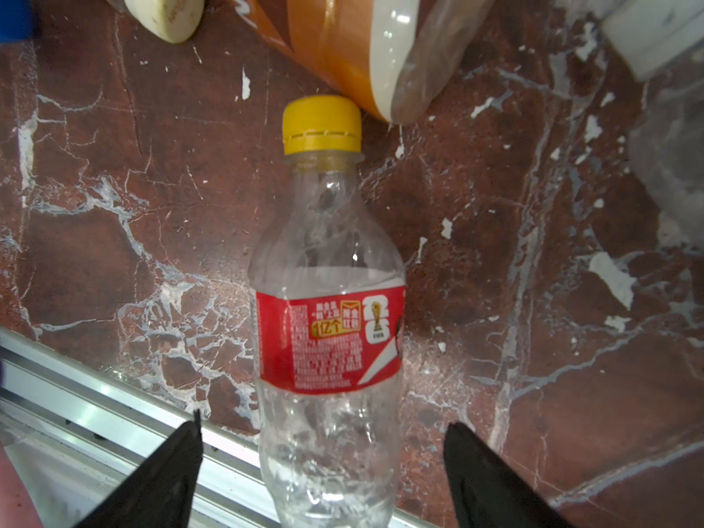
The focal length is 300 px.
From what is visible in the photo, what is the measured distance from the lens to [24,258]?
16.6 centimetres

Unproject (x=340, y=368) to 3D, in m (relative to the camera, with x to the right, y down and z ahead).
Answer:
(-0.005, 0.033, 0.099)

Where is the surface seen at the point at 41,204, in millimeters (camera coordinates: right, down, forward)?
(-188, -34, 160)

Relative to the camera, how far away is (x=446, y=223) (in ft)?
0.482

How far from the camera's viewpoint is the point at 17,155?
0.511ft

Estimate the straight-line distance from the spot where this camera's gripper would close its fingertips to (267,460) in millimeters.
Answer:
33

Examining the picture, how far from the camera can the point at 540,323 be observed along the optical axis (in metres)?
0.151

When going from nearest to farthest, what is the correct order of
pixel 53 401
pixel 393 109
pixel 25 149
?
pixel 393 109, pixel 25 149, pixel 53 401

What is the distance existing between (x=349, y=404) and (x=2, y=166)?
0.786ft

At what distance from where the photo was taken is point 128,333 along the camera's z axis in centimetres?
16.9

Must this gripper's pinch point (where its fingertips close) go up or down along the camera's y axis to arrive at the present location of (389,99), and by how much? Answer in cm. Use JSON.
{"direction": "up", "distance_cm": 9.9}

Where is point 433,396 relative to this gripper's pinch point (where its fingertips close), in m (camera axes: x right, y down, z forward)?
(0.053, 0.014, 0.067)

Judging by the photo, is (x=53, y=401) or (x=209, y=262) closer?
(x=209, y=262)

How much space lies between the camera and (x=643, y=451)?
0.158 meters

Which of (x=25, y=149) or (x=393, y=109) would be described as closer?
(x=393, y=109)

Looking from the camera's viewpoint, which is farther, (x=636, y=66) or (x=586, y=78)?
(x=586, y=78)

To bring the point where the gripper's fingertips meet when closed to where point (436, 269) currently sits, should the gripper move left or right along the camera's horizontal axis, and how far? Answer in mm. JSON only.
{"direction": "right", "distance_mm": 52}

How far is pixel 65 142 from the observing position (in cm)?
15.3

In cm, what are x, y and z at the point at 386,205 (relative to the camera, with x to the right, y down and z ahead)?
(1.5, -2.7, 14.7)

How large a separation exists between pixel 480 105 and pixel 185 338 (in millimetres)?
190

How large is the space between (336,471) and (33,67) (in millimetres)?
247

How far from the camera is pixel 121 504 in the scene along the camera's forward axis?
0.057 m

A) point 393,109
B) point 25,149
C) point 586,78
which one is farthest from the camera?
point 25,149

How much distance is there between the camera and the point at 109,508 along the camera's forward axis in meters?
0.056

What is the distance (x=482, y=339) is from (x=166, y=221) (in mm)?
176

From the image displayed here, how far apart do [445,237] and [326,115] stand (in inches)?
3.07

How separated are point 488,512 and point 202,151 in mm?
174
